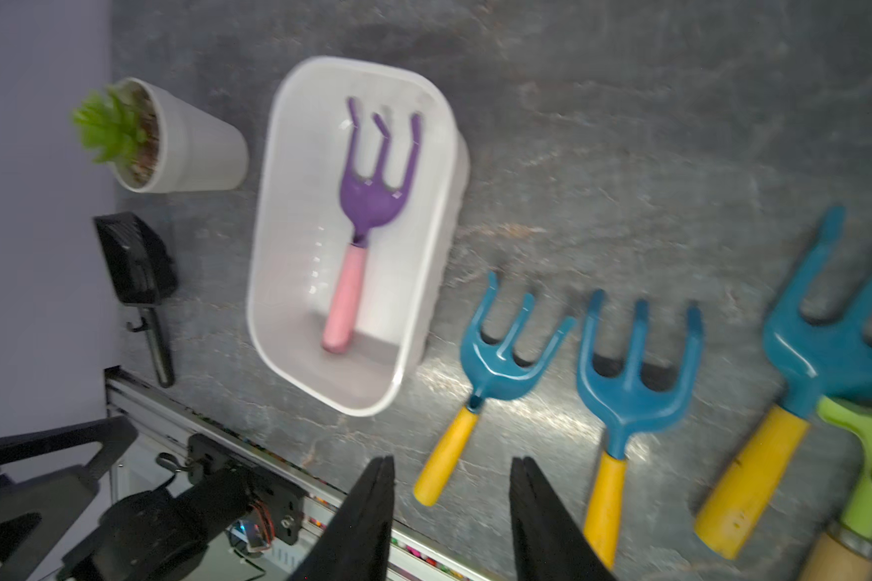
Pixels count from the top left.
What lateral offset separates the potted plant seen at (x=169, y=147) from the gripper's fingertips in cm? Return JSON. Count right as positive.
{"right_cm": -23.7}
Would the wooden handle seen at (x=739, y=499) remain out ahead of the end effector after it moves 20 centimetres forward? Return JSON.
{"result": false}
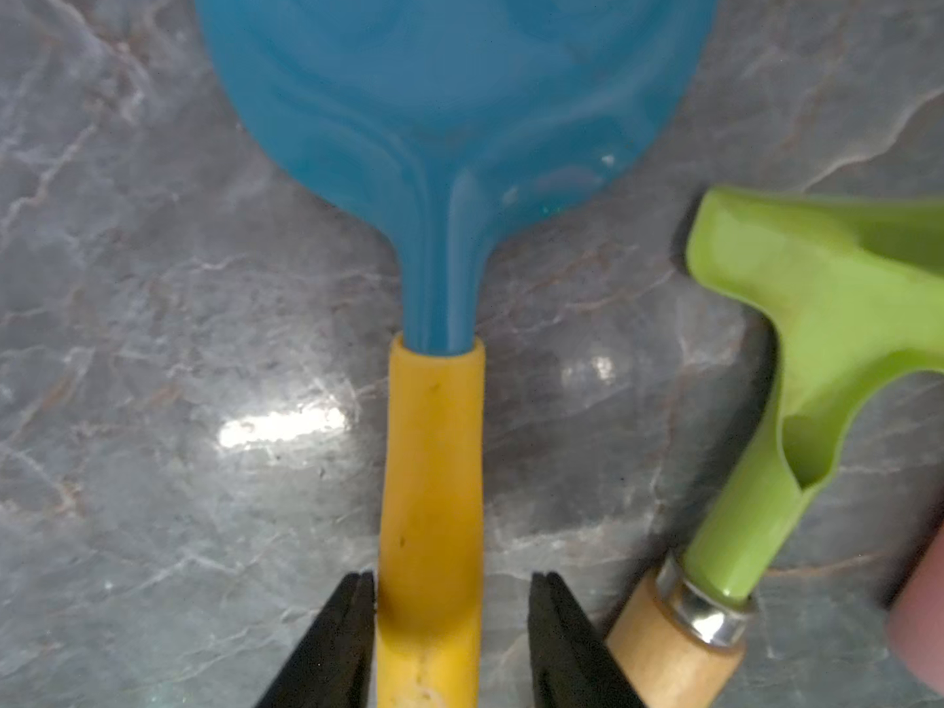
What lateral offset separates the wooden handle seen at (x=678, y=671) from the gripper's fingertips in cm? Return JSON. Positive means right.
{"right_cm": 5.0}
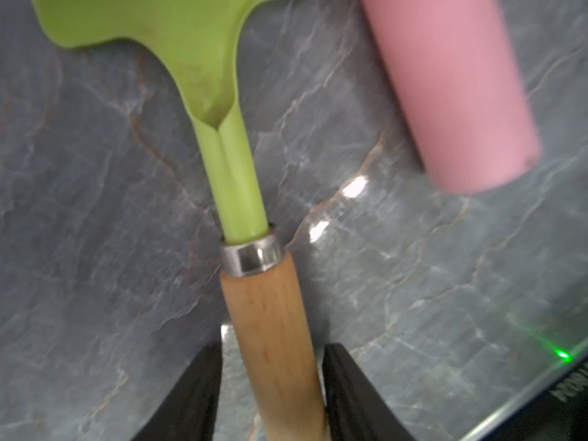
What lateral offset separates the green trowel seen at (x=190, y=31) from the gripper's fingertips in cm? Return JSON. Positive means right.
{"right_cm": -2.0}
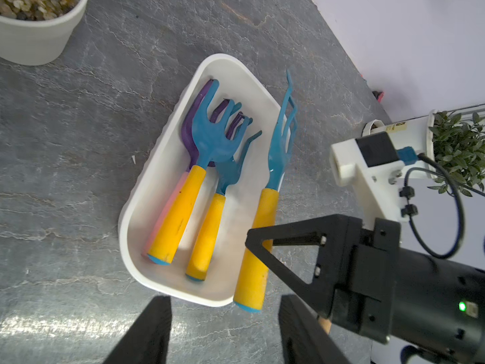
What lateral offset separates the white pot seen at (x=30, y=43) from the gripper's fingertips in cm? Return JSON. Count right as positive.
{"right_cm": -13.5}
